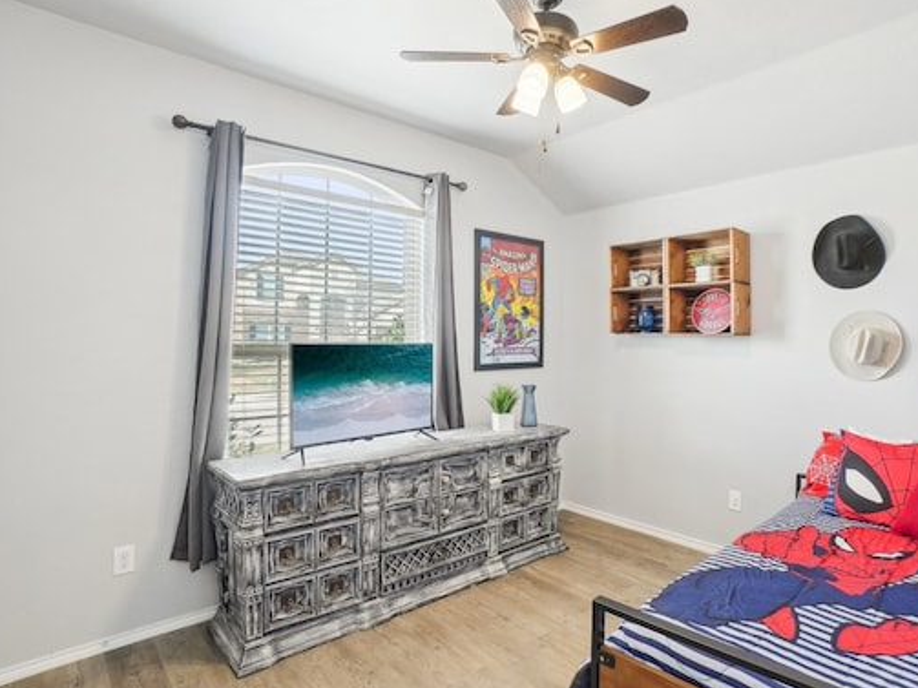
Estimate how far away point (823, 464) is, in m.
2.695
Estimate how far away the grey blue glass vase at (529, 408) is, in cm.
356.9
